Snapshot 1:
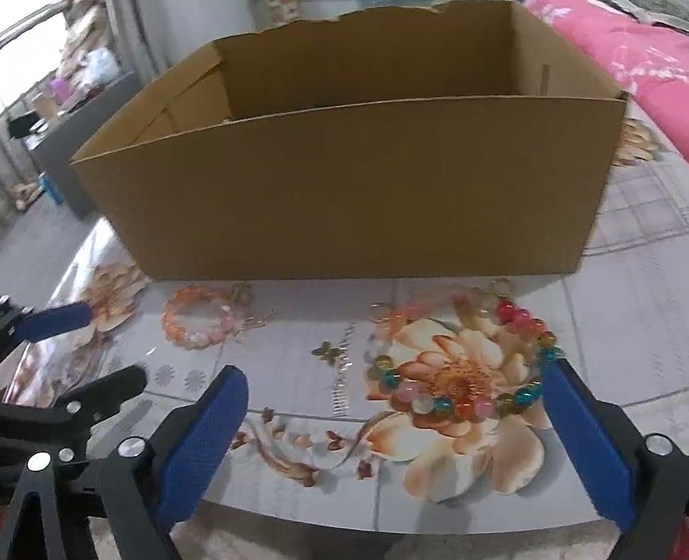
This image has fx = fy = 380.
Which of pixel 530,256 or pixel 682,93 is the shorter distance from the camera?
pixel 530,256
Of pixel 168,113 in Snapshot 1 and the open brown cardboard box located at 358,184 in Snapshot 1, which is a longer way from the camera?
pixel 168,113 in Snapshot 1
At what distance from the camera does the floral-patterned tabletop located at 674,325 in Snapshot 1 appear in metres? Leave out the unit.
0.143
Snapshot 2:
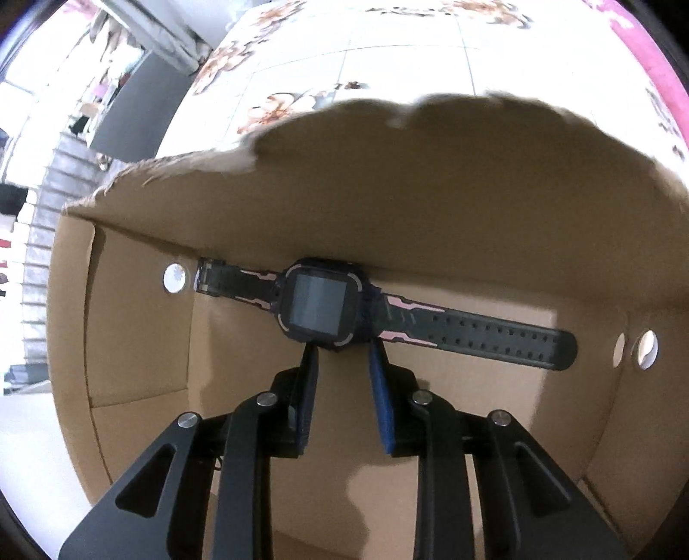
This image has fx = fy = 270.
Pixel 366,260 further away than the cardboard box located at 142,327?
No.
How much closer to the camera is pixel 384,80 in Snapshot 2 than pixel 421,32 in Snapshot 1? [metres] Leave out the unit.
0.144
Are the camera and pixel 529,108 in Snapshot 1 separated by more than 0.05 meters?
Yes.
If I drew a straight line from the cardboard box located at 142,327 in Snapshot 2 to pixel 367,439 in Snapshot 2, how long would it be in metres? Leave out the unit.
0.148
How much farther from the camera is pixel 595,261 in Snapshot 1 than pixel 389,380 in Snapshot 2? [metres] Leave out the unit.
0.101
